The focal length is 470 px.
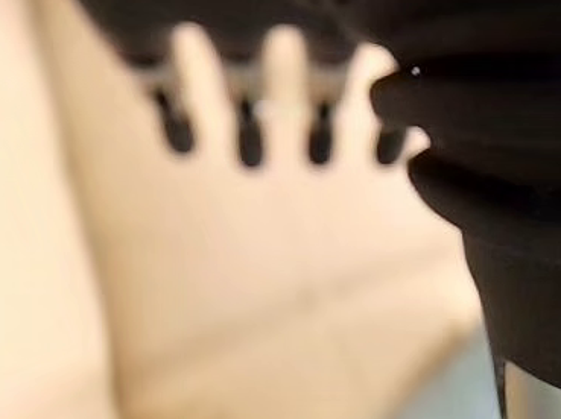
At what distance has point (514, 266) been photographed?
0.070 m

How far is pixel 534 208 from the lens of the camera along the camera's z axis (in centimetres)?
6.1

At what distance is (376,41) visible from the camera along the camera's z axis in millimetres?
69

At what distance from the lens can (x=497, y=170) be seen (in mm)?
65

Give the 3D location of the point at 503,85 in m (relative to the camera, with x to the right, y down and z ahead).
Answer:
(0.026, -0.015, 0.056)

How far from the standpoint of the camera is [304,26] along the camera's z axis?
0.103 metres

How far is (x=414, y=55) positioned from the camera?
6.6 cm

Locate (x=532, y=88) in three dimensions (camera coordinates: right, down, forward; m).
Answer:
(0.029, -0.014, 0.054)

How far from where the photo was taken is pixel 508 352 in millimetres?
81

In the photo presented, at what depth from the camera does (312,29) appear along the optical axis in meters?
0.104

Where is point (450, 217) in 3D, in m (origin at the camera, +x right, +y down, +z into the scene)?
(0.026, 0.001, 0.072)

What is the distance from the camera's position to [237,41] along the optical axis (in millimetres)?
106
